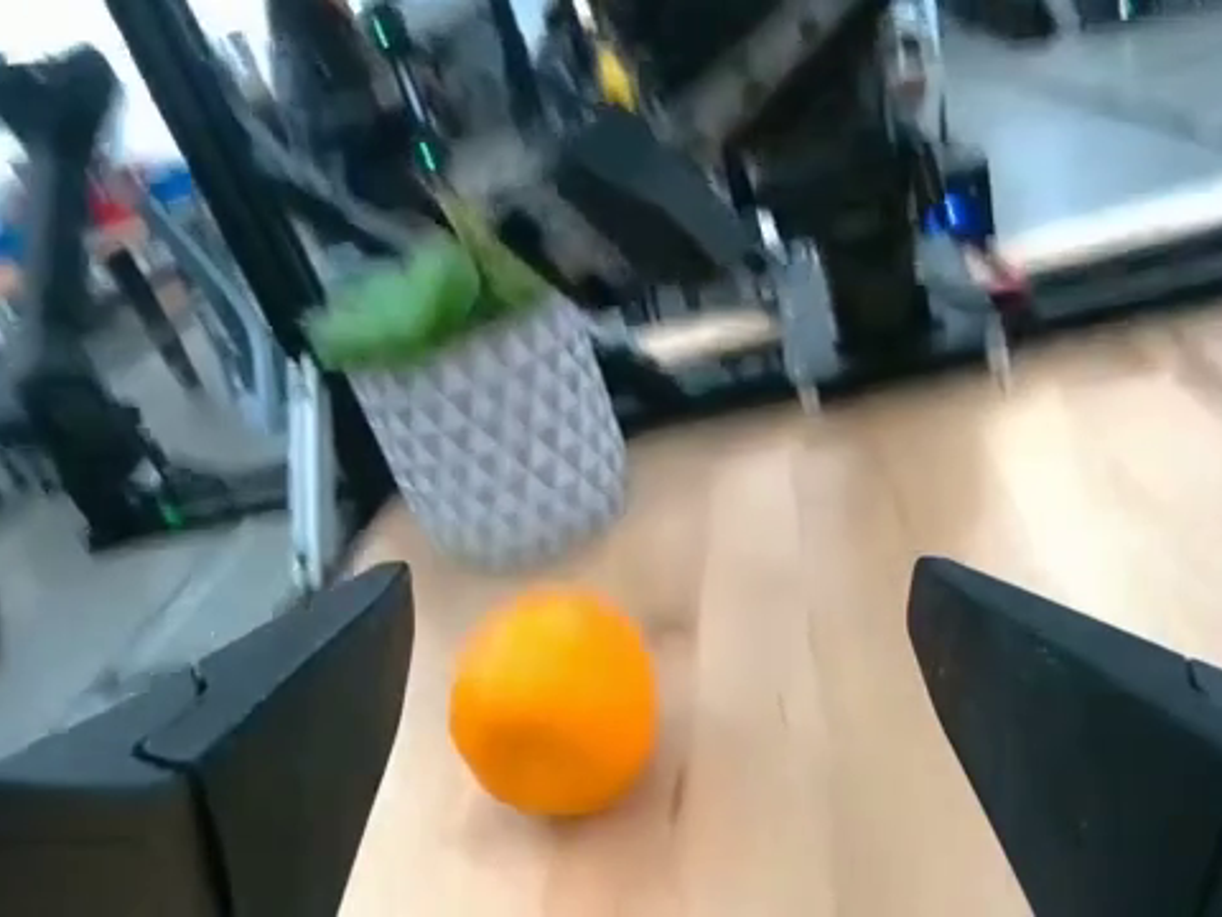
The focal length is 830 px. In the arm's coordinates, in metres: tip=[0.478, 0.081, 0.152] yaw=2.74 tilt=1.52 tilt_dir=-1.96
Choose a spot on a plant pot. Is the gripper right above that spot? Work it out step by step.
Plant pot: pixel (492, 419)
Where the gripper would land: below the picture
Offset right in the picture ≈ -0.086 m
Offset up in the picture ≈ 0.289 m
Picture right, in the arm's axes = (cos(yaw), sin(yaw)) = (cos(2.74), sin(2.74)) = (-0.920, 0.391)
Picture up, in the arm's axes = (-sin(yaw), cos(yaw)) = (-0.391, -0.920)
Move = offset right × picture right + offset up × picture up = -0.086 × (-0.920, 0.391) + 0.289 × (-0.391, -0.920) = (-0.034, -0.300) m
New position = tip + move = (0.478, 0.081) + (-0.034, -0.300) = (0.444, -0.219) m
Length of the move = √((-0.034)² + (-0.300)²) = 0.302 m
Lined up (within 0.02 m)? 0.302 ≥ 0.02, so no
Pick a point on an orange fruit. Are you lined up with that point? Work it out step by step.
Orange fruit: pixel (556, 701)
Where the gripper would land: below the picture
Offset right in the picture ≈ -0.061 m
Offset up in the picture ≈ 0.121 m
Picture right, in the arm's axes = (cos(yaw), sin(yaw)) = (cos(2.74), sin(2.74)) = (-0.920, 0.391)
Picture up, in the arm's axes = (-sin(yaw), cos(yaw)) = (-0.391, -0.920)
Move = offset right × picture right + offset up × picture up = -0.061 × (-0.920, 0.391) + 0.121 × (-0.391, -0.920) = (0.009, -0.135) m
New position = tip + move = (0.478, 0.081) + (0.009, -0.135) = (0.487, -0.054) m
Length of the move = √(0.009² + (-0.135)²) = 0.135 m
Lined up (within 0.02 m)? 0.135 ≥ 0.02, so no
